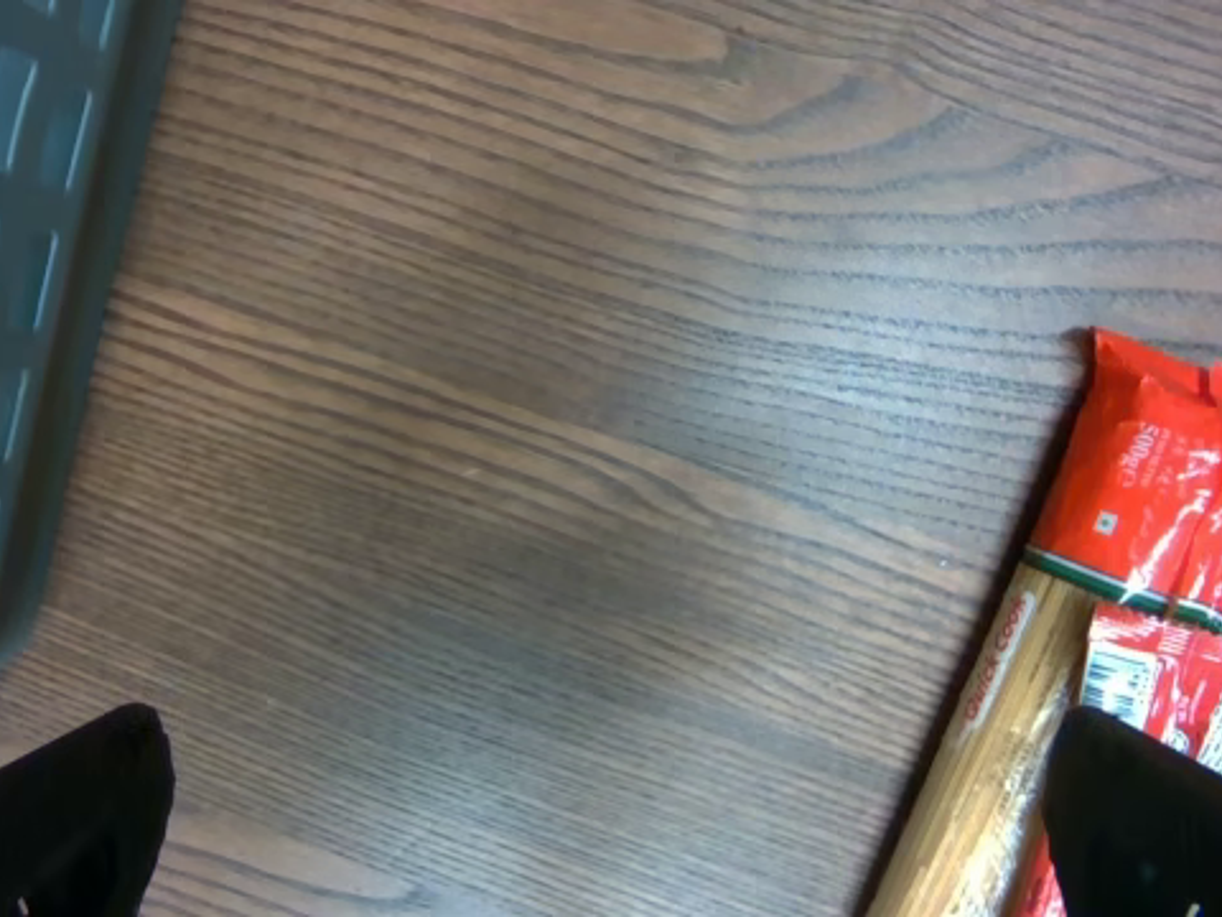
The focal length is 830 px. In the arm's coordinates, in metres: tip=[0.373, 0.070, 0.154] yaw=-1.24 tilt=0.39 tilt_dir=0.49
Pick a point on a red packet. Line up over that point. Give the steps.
Red packet: at (1179, 587)
Going straight down, the gripper lands at: (626, 532)
Error right in the picture ≈ 0.144 m
Error up in the picture ≈ -0.005 m
Picture right, in the arm's axes = (cos(yaw), sin(yaw)) = (cos(-1.24), sin(-1.24)) = (0.325, -0.946)
Picture up, in the arm's axes = (-sin(yaw), cos(yaw)) = (0.946, 0.325)
Move = error right × picture right + error up × picture up = 0.144 × (0.325, -0.946) + (-0.005) × (0.946, 0.325) = (0.042, -0.138) m
New position = tip + move = (0.373, 0.070) + (0.042, -0.138) = (0.415, -0.068) m
Distance to move = √(0.042² + (-0.138)²) = 0.144 m
Lined up before moving (within 0.02 m)? 0.144 ≥ 0.02, so no
